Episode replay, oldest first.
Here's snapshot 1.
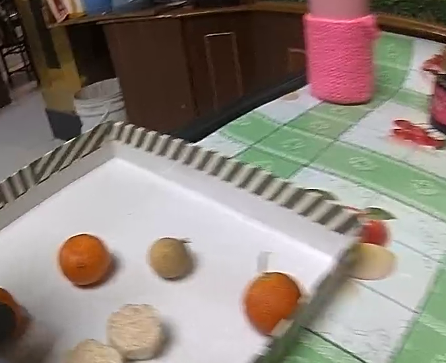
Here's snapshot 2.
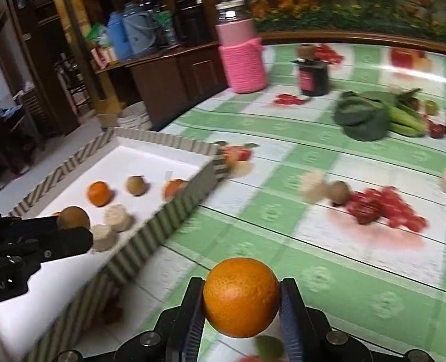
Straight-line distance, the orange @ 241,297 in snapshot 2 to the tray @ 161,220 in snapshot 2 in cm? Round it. 17 centimetres
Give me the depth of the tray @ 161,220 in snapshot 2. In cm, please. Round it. 25 centimetres
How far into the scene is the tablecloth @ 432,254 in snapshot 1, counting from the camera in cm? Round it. 24 centimetres
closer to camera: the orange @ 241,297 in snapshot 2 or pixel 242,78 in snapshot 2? The orange @ 241,297 in snapshot 2
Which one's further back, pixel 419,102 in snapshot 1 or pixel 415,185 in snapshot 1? Pixel 419,102 in snapshot 1
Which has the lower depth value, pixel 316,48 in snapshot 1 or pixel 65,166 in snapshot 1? Pixel 65,166 in snapshot 1
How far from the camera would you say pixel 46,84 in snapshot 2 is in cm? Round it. 302 centimetres
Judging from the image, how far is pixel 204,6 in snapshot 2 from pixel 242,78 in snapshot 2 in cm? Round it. 111 centimetres
